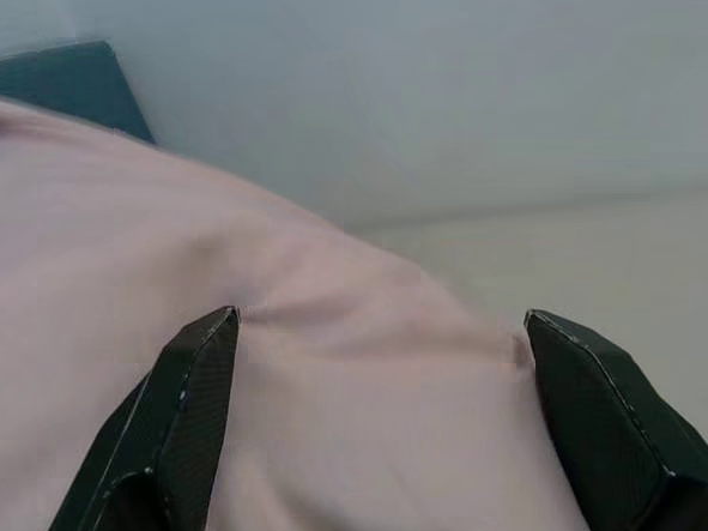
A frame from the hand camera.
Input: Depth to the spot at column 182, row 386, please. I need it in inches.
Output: 3.0 inches.
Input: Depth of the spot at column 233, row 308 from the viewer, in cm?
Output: 9.4 centimetres.
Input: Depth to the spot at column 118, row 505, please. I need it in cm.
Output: 6.4 centimetres.
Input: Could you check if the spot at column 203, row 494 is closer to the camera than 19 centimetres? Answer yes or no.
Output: Yes.
